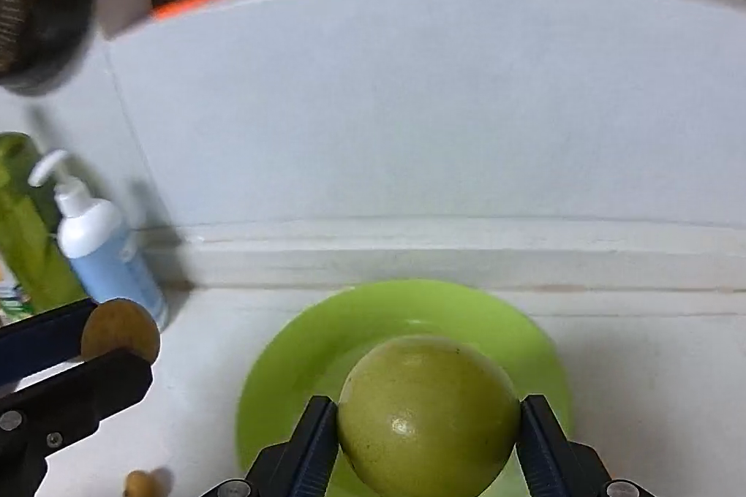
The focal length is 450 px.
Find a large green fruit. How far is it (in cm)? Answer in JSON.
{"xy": [430, 423], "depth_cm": 10.1}
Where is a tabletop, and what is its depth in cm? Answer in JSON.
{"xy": [714, 367], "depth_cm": 30.3}
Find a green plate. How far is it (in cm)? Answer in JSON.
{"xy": [304, 367], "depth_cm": 31.7}
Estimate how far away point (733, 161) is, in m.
0.29
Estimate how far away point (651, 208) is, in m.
0.33
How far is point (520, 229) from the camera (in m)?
0.35
